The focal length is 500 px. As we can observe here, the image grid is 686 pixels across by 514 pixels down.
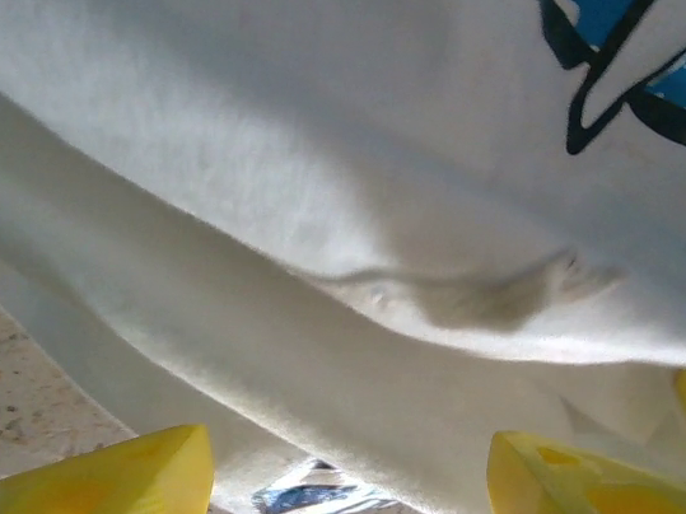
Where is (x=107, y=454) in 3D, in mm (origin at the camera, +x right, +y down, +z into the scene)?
(-38, 32, 77)

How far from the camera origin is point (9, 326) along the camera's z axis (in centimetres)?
11.6

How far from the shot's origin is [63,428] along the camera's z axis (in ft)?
0.408

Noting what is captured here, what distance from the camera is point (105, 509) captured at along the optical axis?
63mm

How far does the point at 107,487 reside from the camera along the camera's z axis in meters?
0.070

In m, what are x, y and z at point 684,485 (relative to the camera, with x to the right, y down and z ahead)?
(0.048, 0.032, 0.068)

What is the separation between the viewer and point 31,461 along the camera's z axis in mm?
120

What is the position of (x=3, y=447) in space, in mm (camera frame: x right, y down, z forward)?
(-82, 46, 116)

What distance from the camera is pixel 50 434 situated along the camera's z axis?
12.3 cm

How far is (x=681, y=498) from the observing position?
2.55 inches

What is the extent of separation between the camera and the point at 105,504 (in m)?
0.065

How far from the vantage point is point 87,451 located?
0.421 feet
